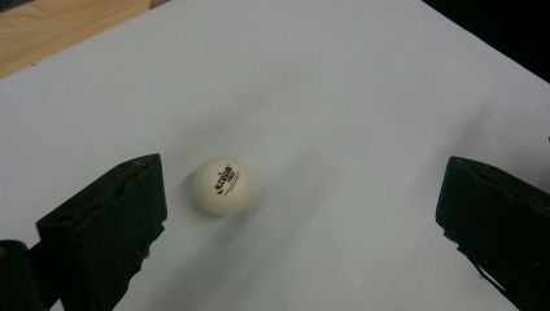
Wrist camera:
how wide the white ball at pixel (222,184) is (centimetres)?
3.7 centimetres

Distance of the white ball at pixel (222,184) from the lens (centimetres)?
17.6 centimetres

